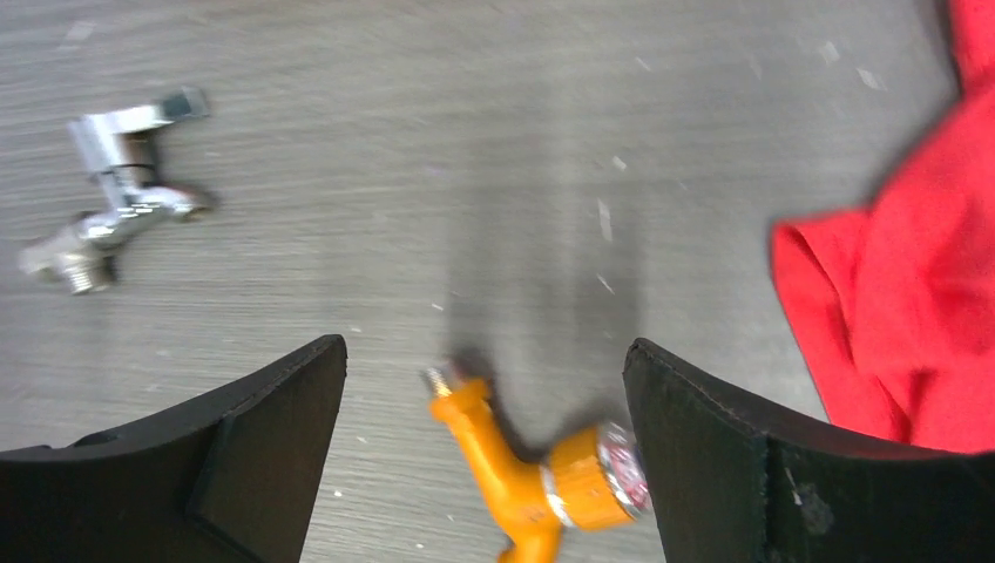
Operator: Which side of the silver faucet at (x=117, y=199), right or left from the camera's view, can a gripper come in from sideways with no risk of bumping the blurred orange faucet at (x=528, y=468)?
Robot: left
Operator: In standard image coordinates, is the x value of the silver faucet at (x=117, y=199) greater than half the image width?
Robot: no
